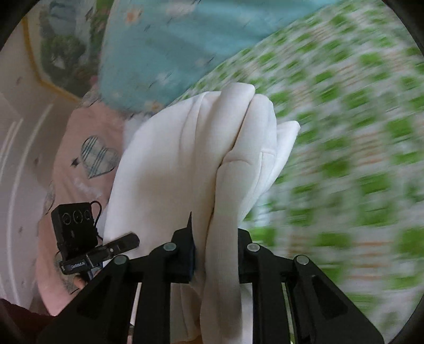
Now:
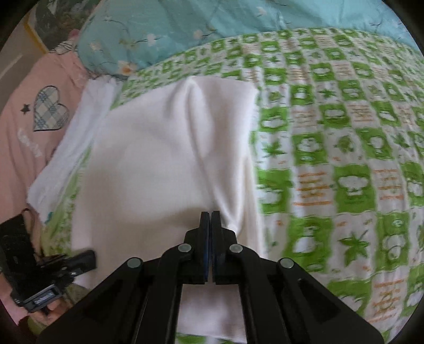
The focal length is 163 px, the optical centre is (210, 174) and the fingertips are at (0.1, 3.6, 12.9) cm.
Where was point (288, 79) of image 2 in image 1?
[291, 106]
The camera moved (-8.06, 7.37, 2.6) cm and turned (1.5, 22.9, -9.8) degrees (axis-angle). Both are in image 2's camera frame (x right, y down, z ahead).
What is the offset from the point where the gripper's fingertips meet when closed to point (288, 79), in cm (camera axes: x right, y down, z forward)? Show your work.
Same point in image 1: (291, 106)
Lens distortion: too large to triangulate
Depth ~ 20.2 cm
Right of the camera ~ 12.2 cm
Down from the camera ~ -14.8 cm
From the fingertips = (right, down, depth) - fingertips = (12.2, -14.8, 20.2) - (0.1, 3.6, 12.9) = (12.1, -18.4, 7.3) cm
Is that point where the fingertips would close? no
